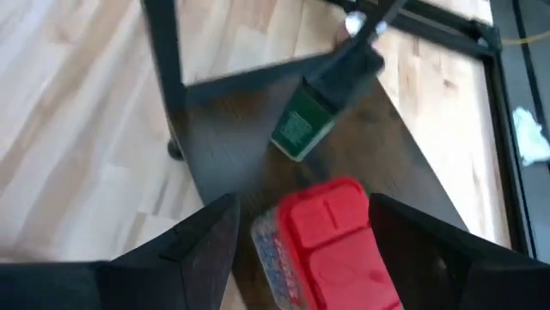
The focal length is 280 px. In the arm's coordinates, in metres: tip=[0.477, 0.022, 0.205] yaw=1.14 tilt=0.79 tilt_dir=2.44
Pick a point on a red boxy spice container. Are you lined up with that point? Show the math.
Red boxy spice container: pixel (325, 270)
Going straight down, the gripper lands at: (291, 214)
Error right in the picture ≈ 0.015 m
Error up in the picture ≈ -0.024 m
Picture right, in the arm's axes = (cos(yaw), sin(yaw)) = (cos(1.14), sin(1.14)) = (0.418, 0.909)
Picture up, in the arm's axes = (-sin(yaw), cos(yaw)) = (-0.909, 0.418)
Move = error right * picture right + error up * picture up = 0.015 * (0.418, 0.909) + (-0.024) * (-0.909, 0.418) = (0.028, 0.004) m
Goal = tip + move = (0.477, 0.022) + (0.028, 0.004) = (0.505, 0.026) m
Distance to move = sqrt(0.028^2 + 0.004^2) = 0.028 m
Lined up (within 0.02 m)? 0.028 >= 0.02, so no
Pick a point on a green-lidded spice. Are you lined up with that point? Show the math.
Green-lidded spice: pixel (306, 120)
Going straight down, the gripper lands at: (291, 214)
Error right in the picture ≈ 0.019 m
Error up in the picture ≈ 0.065 m
Picture right, in the arm's axes = (cos(yaw), sin(yaw)) = (cos(1.14), sin(1.14)) = (0.418, 0.909)
Picture up, in the arm's axes = (-sin(yaw), cos(yaw)) = (-0.909, 0.418)
Move = error right * picture right + error up * picture up = 0.019 * (0.418, 0.909) + 0.065 * (-0.909, 0.418) = (-0.051, 0.044) m
Goal = tip + move = (0.477, 0.022) + (-0.051, 0.044) = (0.426, 0.066) m
Distance to move = sqrt((-0.051)^2 + 0.044^2) = 0.067 m
Lined up (within 0.02 m)? 0.067 >= 0.02, so no
